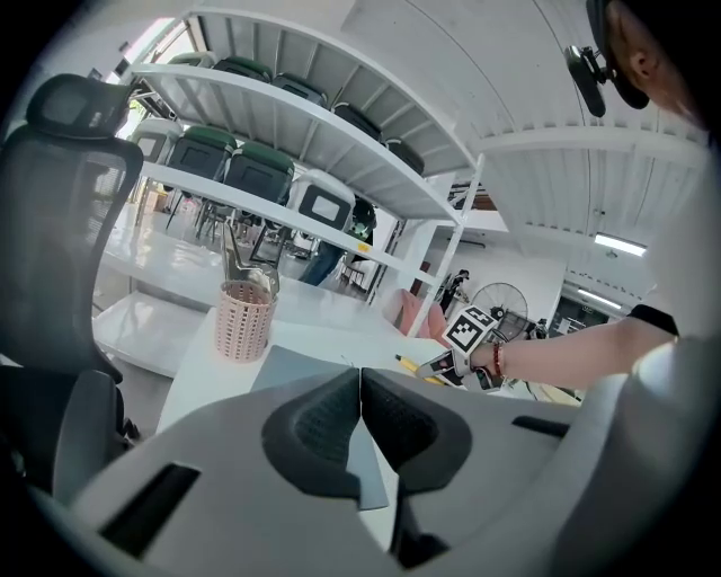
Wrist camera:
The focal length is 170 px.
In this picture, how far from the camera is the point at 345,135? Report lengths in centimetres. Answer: 58.5
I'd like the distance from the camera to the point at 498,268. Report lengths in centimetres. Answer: 378.6
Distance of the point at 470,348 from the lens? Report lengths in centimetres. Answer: 27.1
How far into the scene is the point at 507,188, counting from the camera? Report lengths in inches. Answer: 79.9
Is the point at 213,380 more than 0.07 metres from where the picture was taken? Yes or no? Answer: yes
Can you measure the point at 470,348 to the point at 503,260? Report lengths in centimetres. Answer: 499.7
